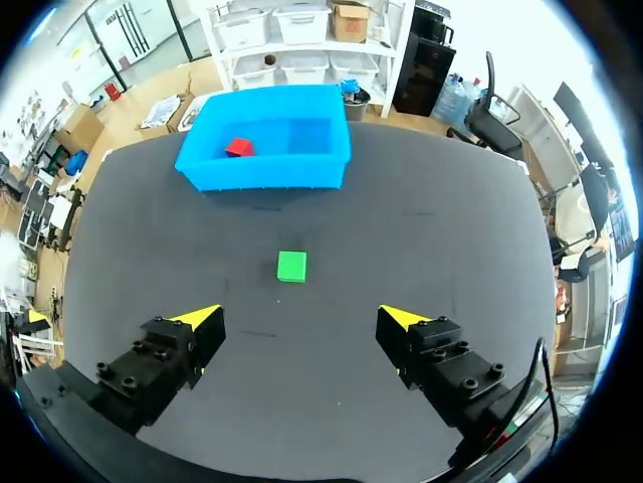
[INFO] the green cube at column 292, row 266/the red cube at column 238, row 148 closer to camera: The green cube.
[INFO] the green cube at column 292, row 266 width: 3.1 centimeters.
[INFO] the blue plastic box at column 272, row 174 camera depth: 25.7 centimeters.
